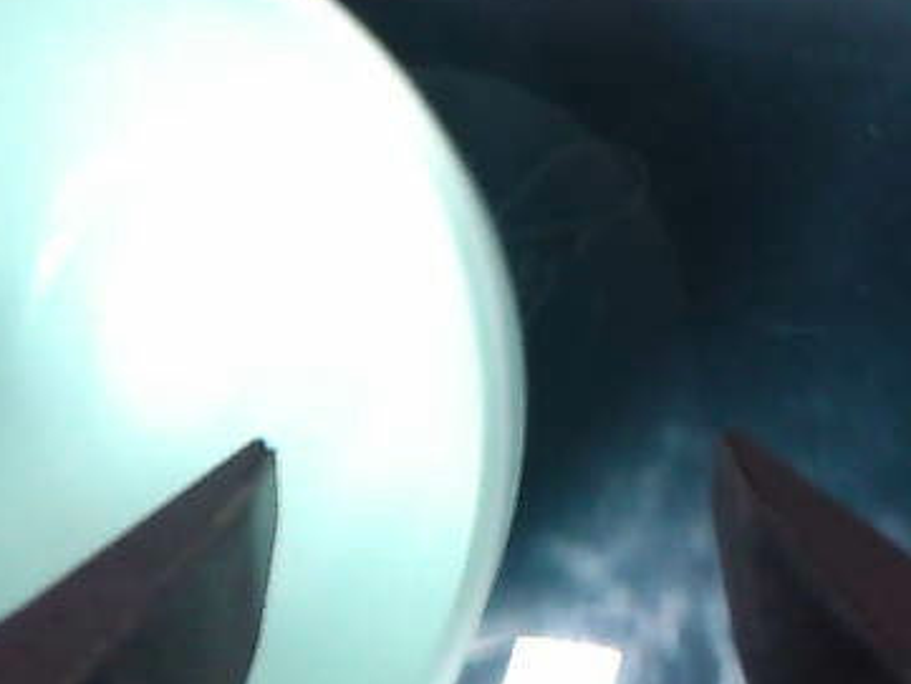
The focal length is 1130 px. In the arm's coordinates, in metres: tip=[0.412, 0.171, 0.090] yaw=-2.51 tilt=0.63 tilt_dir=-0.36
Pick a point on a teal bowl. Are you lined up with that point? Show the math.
Teal bowl: at (79, 210)
Spot straight below the gripper: (498, 474)
Error right in the image ≈ -0.085 m
Error up in the image ≈ 0.036 m
Image right, in the arm's axes = (cos(yaw), sin(yaw)) = (cos(-2.51), sin(-2.51)) = (-0.807, -0.590)
Image up, in the arm's axes = (-sin(yaw), cos(yaw)) = (0.590, -0.807)
Move = error right × image right + error up × image up = -0.085 × (-0.807, -0.590) + 0.036 × (0.590, -0.807) = (0.090, 0.021) m
Goal = tip + move = (0.412, 0.171) + (0.090, 0.021) = (0.502, 0.192) m
Length of the move = √(0.090² + 0.021²) = 0.092 m
Lined up (within 0.02 m)? 0.092 ≥ 0.02, so no
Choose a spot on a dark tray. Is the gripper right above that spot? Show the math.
Dark tray: at (854, 102)
Spot straight below the gripper: (498, 474)
Error right in the image ≈ 0.036 m
Error up in the image ≈ 0.049 m
Image right, in the arm's axes = (cos(yaw), sin(yaw)) = (cos(-2.51), sin(-2.51)) = (-0.807, -0.590)
Image up, in the arm's axes = (-sin(yaw), cos(yaw)) = (0.590, -0.807)
Move = error right × image right + error up × image up = 0.036 × (-0.807, -0.590) + 0.049 × (0.590, -0.807) = (0.000, -0.061) m
Goal = tip + move = (0.412, 0.171) + (0.000, -0.061) = (0.412, 0.110) m
Length of the move = √(0.000² + (-0.061)²) = 0.061 m
Lined up (within 0.02 m)? 0.061 ≥ 0.02, so no
